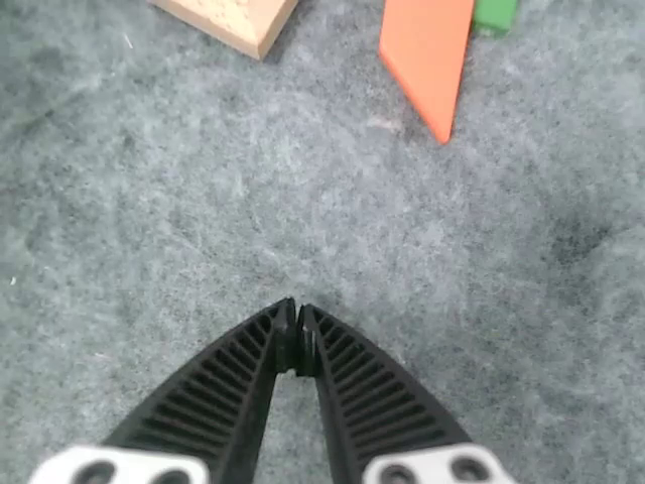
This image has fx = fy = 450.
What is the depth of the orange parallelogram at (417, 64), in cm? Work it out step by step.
Physical size ~ 2.8 cm
Opposite edges: (381, 59), (461, 72)
Size in the image = sqrt((461 - 381)**2 + (72 - 59)**2) = 81 px
Distance from the camera = focal length * physical size / size in the image = 450 * 2.8 / 81 = 15.6 cm
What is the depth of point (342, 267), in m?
0.16
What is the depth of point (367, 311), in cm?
15.8
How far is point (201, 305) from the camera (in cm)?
15.6
